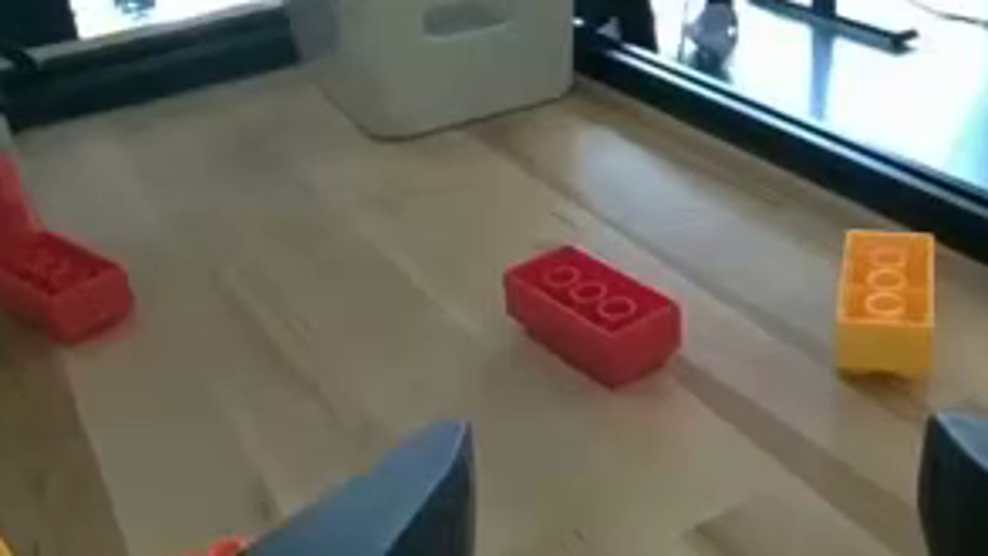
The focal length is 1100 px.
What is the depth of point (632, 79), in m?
0.62
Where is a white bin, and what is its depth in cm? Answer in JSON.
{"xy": [433, 35], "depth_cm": 56.9}
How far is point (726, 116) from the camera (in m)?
0.56
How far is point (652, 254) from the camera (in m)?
0.46
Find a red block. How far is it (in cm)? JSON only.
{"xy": [581, 308], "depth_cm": 38.3}
